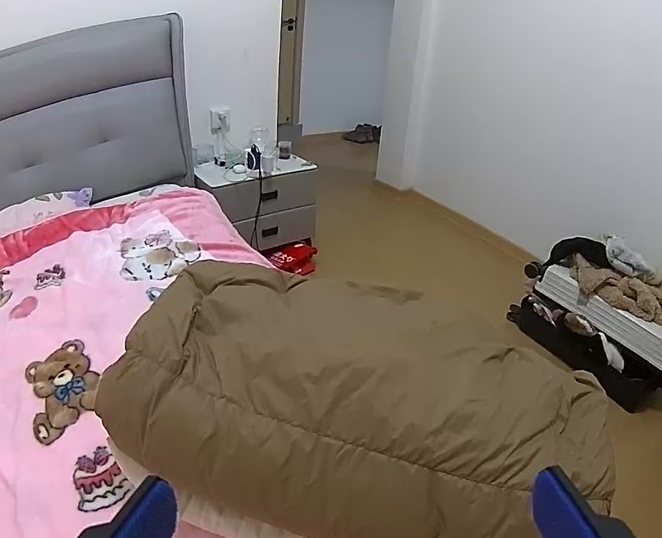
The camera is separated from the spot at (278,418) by 1.2 feet.
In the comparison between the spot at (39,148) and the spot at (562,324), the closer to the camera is the spot at (39,148).
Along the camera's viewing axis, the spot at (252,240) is 6.7 feet out.
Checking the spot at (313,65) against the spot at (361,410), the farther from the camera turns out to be the spot at (313,65).
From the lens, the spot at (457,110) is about 7.9 feet away.
